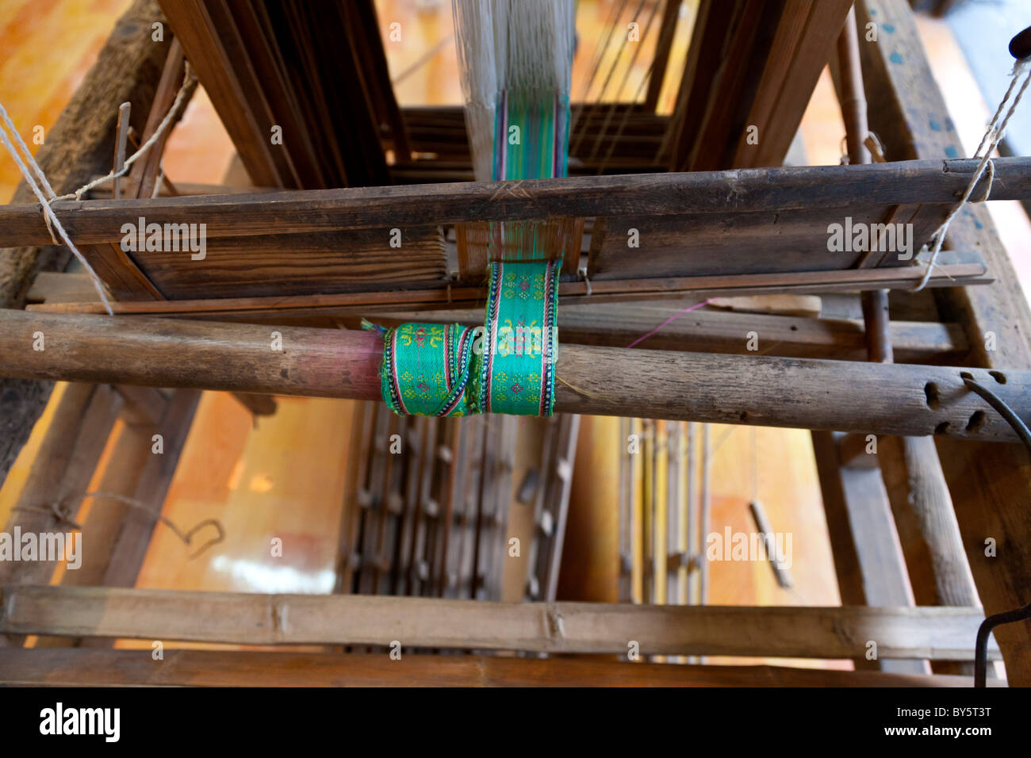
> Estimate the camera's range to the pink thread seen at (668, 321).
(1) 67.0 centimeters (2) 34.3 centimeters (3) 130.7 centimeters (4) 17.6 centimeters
1
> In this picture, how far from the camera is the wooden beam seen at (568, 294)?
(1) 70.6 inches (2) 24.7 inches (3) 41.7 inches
2
